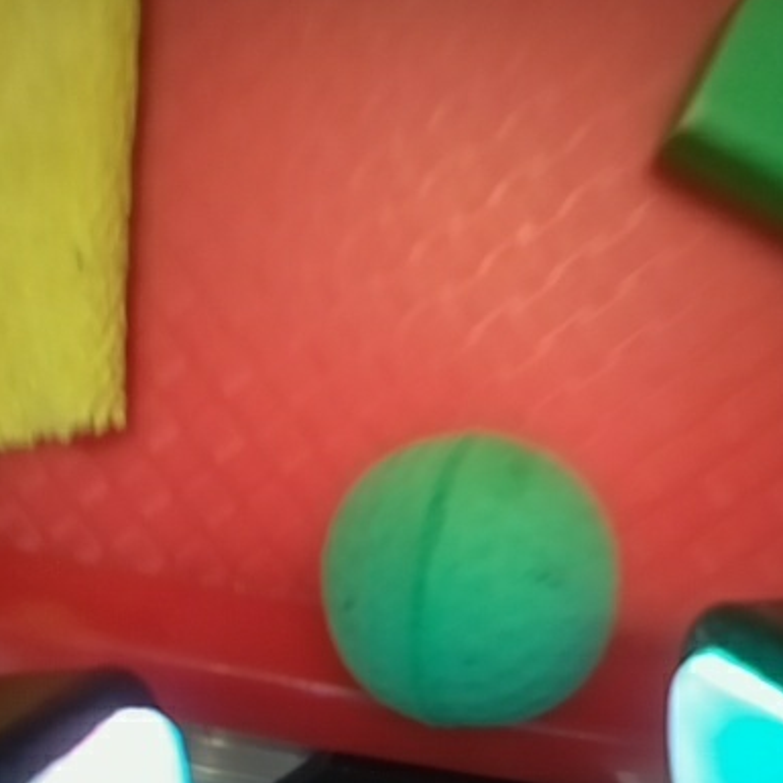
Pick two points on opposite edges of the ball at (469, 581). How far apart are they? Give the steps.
True span ≈ 3.6 cm
Opposite edges: (469, 436), (469, 727)
Apparent span = 727 − 436 = 291 px
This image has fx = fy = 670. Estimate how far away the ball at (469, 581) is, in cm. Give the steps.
Distance = focal length × true span / apparent span = 670 × 3.6 / 291 = 8.3 cm
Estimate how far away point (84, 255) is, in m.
0.104
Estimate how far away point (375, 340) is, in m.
0.109
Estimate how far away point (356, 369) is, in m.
0.109
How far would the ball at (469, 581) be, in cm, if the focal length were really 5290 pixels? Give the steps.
Distance = focal length × true span / apparent span = 5290 × 3.6 / 291 = 65.4 cm
